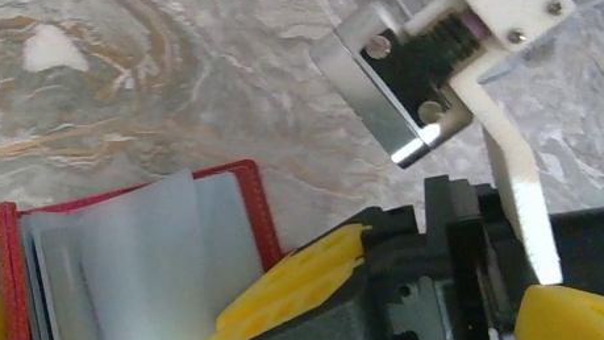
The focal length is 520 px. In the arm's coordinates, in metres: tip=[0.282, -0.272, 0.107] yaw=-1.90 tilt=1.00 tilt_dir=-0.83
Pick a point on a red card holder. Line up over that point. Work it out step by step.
Red card holder: at (7, 255)
Going straight down, the gripper lands at: (91, 320)
Offset right in the picture ≈ -0.028 m
Offset up in the picture ≈ 0.017 m
Picture right, in the arm's axes = (cos(yaw), sin(yaw)) = (cos(-1.90), sin(-1.90)) = (-0.323, -0.946)
Picture up, in the arm's axes = (-sin(yaw), cos(yaw)) = (0.946, -0.323)
Move = offset right × picture right + offset up × picture up = -0.028 × (-0.323, -0.946) + 0.017 × (0.946, -0.323) = (0.025, 0.021) m
New position = tip + move = (0.282, -0.272) + (0.025, 0.021) = (0.307, -0.251) m
Distance to move = √(0.025² + 0.021²) = 0.033 m
Lined up before moving (within 0.02 m)? 0.033 ≥ 0.02, so no
